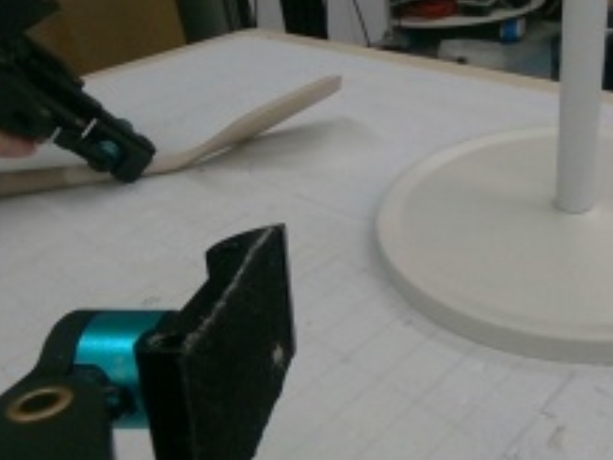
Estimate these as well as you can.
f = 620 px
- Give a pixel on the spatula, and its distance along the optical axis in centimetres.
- (252, 119), 44.3 cm
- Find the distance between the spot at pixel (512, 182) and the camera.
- 32.9 cm
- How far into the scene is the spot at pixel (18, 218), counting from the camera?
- 41.8 cm
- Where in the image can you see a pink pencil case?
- There isn't a pink pencil case in this view.
